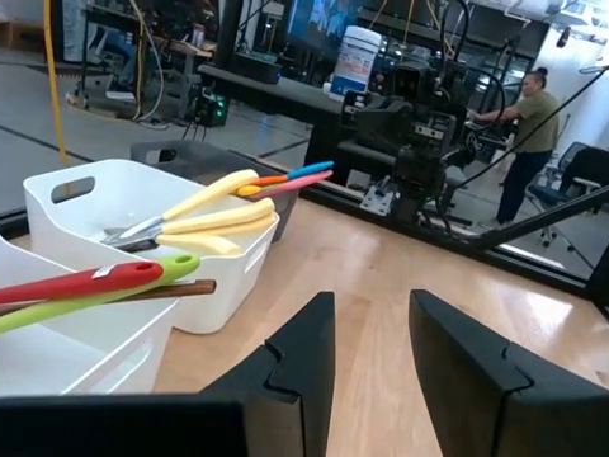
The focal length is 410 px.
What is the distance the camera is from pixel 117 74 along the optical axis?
4445 mm

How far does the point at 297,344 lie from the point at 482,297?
56.0 centimetres

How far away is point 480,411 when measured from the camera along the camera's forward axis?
63mm

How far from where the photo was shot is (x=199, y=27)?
14.236 ft

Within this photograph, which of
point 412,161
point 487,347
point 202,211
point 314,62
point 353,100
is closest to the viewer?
point 487,347

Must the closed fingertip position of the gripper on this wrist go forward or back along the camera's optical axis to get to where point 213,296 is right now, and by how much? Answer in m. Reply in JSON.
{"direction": "forward", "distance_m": 0.223}

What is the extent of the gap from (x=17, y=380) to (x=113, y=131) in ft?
13.285

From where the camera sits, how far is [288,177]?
51.9cm

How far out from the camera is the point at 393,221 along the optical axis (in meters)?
0.738

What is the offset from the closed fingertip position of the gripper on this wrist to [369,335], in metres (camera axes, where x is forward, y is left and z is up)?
(0.303, -0.049, -0.088)

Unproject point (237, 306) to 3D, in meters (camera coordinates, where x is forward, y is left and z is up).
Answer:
(0.391, 0.062, -0.074)

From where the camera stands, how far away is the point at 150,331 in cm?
23.5

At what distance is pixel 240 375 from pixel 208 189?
38.4cm

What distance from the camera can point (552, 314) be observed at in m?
0.580

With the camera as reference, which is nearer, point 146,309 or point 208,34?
point 146,309

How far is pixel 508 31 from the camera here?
401.5cm

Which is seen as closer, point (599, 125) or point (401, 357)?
point (401, 357)

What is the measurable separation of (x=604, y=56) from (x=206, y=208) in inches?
192.60

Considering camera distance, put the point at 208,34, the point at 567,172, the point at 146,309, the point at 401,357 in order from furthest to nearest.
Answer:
the point at 208,34, the point at 567,172, the point at 401,357, the point at 146,309

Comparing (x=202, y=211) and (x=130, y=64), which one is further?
(x=130, y=64)

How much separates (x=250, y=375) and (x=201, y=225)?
348mm

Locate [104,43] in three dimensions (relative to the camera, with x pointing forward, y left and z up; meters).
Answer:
(4.338, 2.043, 1.893)

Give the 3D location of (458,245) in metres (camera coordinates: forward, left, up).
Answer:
(0.712, -0.273, -0.030)

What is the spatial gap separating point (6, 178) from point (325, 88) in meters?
2.135

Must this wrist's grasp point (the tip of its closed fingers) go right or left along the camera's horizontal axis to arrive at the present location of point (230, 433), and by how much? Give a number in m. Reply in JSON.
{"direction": "left", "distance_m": 0.024}

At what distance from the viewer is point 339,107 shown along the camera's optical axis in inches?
44.97

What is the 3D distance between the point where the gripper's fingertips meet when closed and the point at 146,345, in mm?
182
